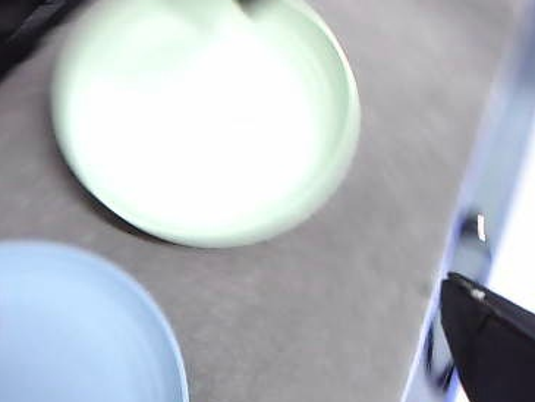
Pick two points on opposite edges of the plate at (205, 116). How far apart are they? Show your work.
True size ≈ 23.8 cm
Opposite edges: (53, 75), (354, 142)
Size in the image = √((354 - 53)² + (142 - 75)²) = 308 px
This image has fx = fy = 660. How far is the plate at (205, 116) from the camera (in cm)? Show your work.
Depth = focal length × true size / size in the image = 660 × 23.8 / 308 = 51.0 cm
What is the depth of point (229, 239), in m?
0.445
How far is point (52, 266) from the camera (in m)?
0.404
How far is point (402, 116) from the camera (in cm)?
51.9
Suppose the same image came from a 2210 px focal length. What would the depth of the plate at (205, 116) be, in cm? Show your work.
Depth = focal length × true size / size in the image = 2210 × 23.8 / 308 = 170.8 cm
